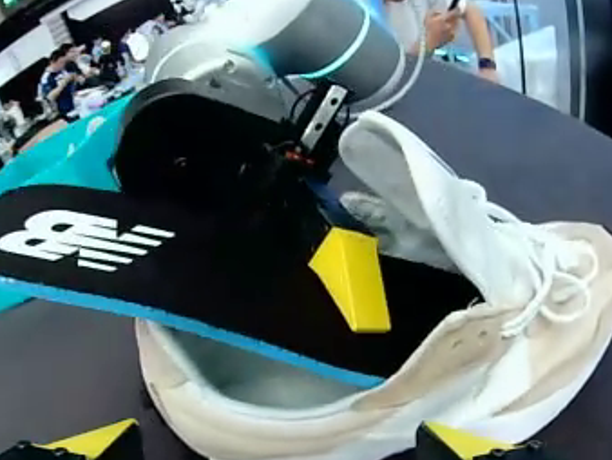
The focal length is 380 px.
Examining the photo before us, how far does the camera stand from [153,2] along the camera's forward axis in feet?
15.715

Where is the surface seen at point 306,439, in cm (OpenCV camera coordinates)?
(0.1, 7.9, 13.0)

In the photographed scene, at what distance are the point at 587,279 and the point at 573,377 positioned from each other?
5.0cm

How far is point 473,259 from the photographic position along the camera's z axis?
0.128 meters

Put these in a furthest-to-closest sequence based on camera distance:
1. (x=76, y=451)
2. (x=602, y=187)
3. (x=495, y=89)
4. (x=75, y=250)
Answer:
(x=495, y=89) > (x=602, y=187) > (x=75, y=250) > (x=76, y=451)

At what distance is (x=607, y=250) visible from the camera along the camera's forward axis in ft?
0.552

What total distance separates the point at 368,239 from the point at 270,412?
7.7 centimetres

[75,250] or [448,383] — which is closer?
[75,250]

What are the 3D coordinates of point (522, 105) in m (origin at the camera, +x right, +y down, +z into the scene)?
(0.341, -0.206, 0.517)

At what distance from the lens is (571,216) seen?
29.2cm

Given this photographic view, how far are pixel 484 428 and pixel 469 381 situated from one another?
0.033 meters

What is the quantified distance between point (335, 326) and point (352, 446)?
0.060m

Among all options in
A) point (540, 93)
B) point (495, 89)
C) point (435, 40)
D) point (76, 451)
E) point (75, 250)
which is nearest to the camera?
point (76, 451)

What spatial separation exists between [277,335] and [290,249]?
2.08 inches

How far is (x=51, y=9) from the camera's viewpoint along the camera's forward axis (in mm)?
4448

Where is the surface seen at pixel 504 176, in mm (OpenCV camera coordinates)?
(210, -62, 367)

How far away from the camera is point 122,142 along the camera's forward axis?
16.8cm

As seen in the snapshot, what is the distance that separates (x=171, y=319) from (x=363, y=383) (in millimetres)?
67

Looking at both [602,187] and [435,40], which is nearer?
[602,187]

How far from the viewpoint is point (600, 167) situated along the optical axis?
343 millimetres

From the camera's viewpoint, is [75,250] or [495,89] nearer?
[75,250]

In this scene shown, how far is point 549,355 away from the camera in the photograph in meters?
0.145

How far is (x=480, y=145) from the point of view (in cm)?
43.1
